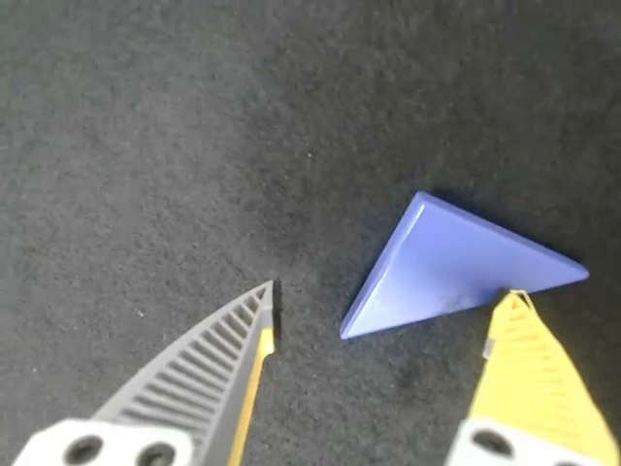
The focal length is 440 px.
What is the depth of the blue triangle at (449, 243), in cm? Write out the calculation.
Physical span ≈ 3.3 cm
Opposite edges: (438, 199), (465, 308)
Apparent span = √((465 - 438)² + (308 - 199)²) = 112 px
Depth = focal length × physical span / apparent span = 440 × 3.3 / 112 = 13.0 cm
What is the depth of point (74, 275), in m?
0.150
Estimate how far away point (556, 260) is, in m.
0.116
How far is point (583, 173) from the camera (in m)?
0.111
